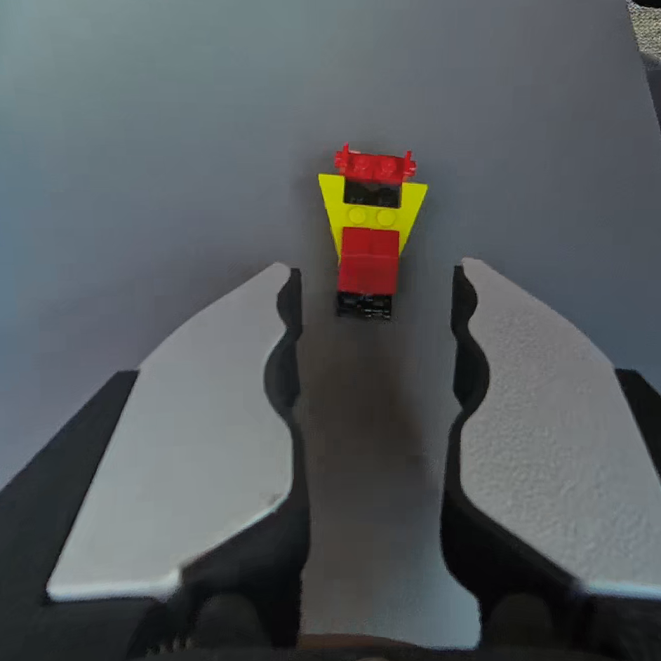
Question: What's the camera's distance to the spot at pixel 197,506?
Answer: That's 7.3 centimeters.

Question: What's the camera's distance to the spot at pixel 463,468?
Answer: That's 7.5 centimeters.

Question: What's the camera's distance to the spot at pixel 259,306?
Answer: That's 10.9 centimeters.

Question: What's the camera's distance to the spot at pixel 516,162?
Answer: That's 17.9 centimeters.

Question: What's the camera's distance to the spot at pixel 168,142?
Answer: That's 17.7 centimeters.

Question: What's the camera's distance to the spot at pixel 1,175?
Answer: That's 17.3 centimeters.

